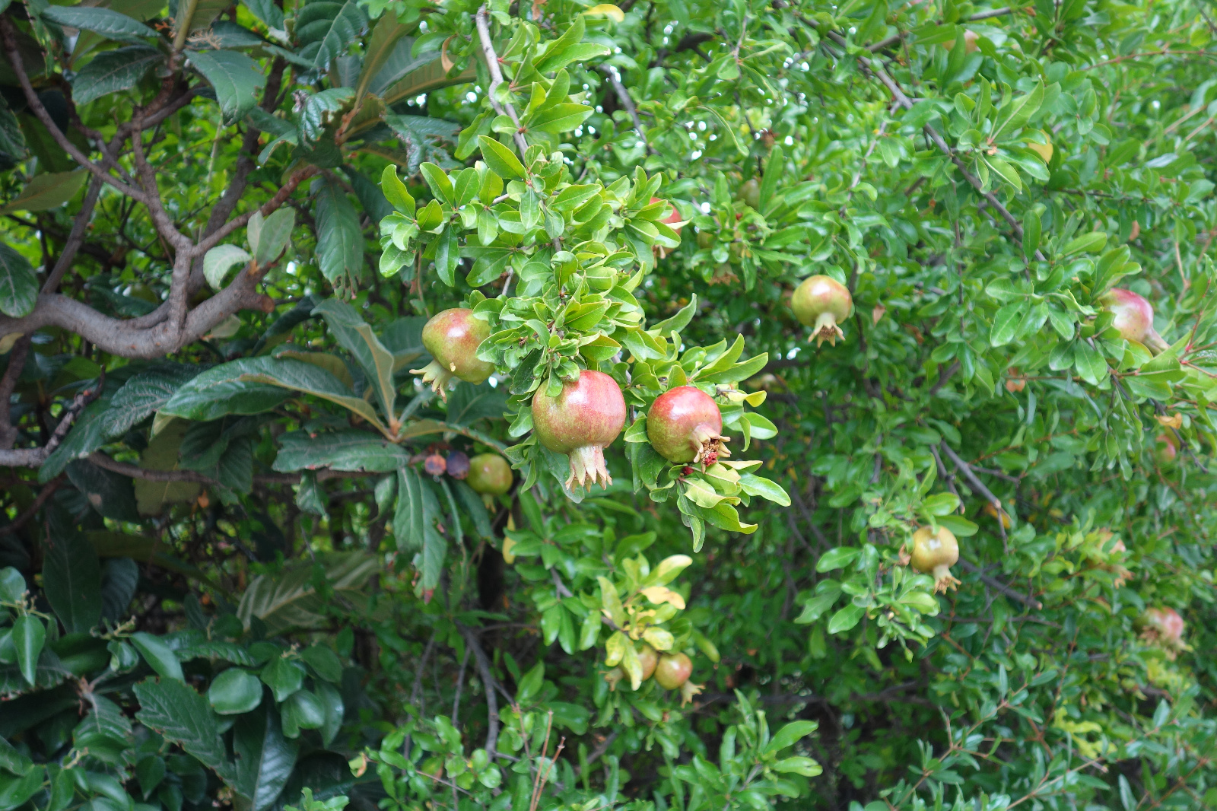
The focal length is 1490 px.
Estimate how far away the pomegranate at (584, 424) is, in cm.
127.0
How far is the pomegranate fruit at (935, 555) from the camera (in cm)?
185.0
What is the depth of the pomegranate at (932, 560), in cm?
185.0
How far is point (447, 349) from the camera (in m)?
1.29
